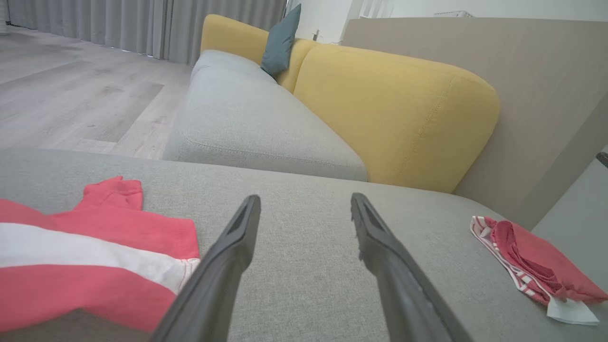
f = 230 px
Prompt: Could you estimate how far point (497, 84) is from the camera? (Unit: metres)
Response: Roughly 0.744 m

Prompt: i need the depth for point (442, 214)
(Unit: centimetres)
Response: Roughly 45.8 cm

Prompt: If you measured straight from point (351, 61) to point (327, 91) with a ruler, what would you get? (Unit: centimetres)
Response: Roughly 18.2 cm

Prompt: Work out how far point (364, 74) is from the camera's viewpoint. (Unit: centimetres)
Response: Roughly 86.5 cm

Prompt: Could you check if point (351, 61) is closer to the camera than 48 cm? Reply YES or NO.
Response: NO

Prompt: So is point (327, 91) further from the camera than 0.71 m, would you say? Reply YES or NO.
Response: YES

